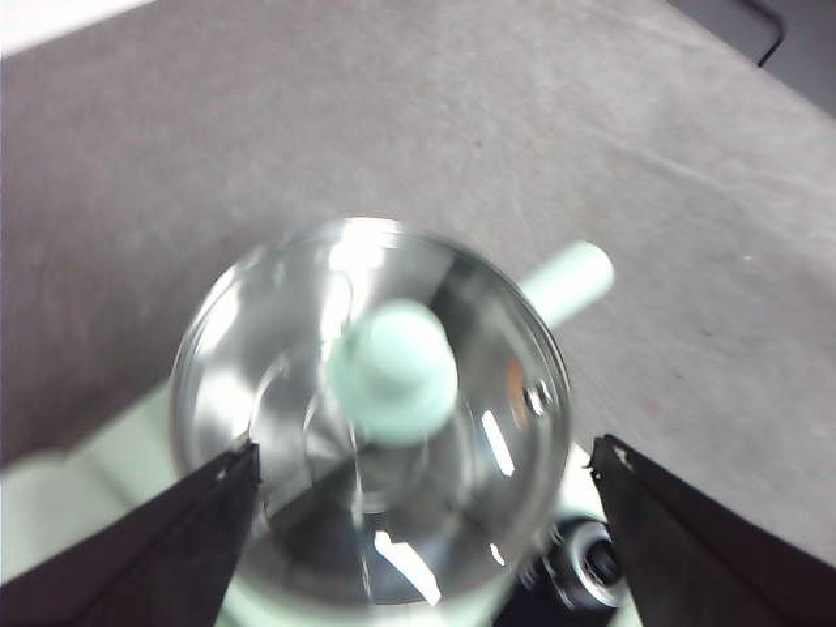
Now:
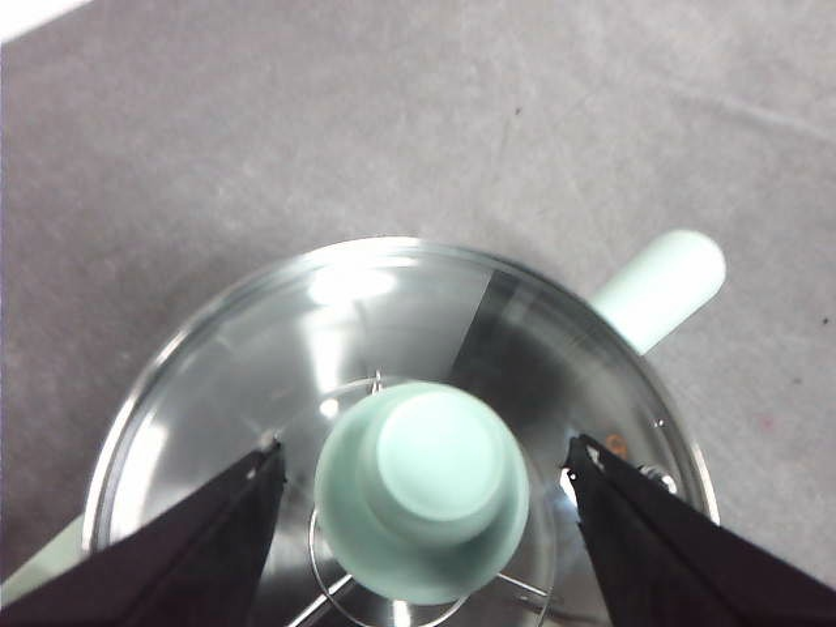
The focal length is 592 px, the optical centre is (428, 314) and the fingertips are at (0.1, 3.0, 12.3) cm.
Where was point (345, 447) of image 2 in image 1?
[345, 348]
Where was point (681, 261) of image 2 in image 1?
[580, 263]
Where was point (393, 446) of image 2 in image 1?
[379, 338]
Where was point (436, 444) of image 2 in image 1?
[404, 340]
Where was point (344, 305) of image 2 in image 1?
[339, 271]
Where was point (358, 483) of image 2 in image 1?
[354, 363]
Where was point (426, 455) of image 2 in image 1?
[397, 345]
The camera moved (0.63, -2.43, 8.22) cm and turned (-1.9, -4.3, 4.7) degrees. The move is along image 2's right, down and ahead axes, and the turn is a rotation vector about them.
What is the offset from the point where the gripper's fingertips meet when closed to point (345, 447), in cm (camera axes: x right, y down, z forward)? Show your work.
Same point in image 1: (345, 348)
Lens distortion: small
Without the rotation = (345, 348) rotated by (1.9, 4.3, -4.7) degrees = (392, 333)
Parallax in y = 333 − 447 = -114 px
Pixels from centre = 333 − 314 = 19 px
Depth = (focal length × move down − pixels from centre × move ahead) / parallax = (592 × (-2.43) − 19 × 8.22) / (-114) = (-1438.56 − 156.18) / (-114) = -1594.74 / (-114) = 14.0 cm
Right of the camera = (x − centre x) × depth / focal length = (345 − 428) × 14.0 / 592 = -2.0 cm
Down from the camera = (y − centre y) × depth / focal length = (447 − 314) × 14.0 / 592 = 3.1 cm
From the fingertips = (right, down, depth) − fingertips = (-2.0, 3.1, 14.0) − (0.1, 3.0, 12.3) = (-2.1, 0.1, 1.7) cm
Between the fingers? no
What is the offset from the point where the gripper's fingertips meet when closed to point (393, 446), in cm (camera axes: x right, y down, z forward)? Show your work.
Same point in image 1: (379, 338)
Lens distortion: small
Without the rotation = (379, 338) rotated by (1.9, 4.3, -4.7) degrees = (425, 320)
Parallax in y = 320 − 446 = -126 px
Pixels from centre = 320 − 314 = 6 px
Depth = (focal length × move down − pixels from centre × move ahead) / parallax = (592 × (-2.43) − 6 × 8.22) / (-126) = (-1438.56 − 49.32) / (-126) = -1487.88 / (-126) = 11.8 cm
Right of the camera = (x − centre x) × depth / focal length = (393 − 428) × 11.8 / 592 = -0.7 cm
Down from the camera = (y − centre y) × depth / focal length = (446 − 314) × 11.8 / 592 = 2.6 cm
From the fingertips = (right, down, depth) − fingertips = (-0.7, 2.6, 11.8) − (0.1, 3.0, 12.3) = (-0.8, -0.4, -0.5) cm
Between the fingers? yes
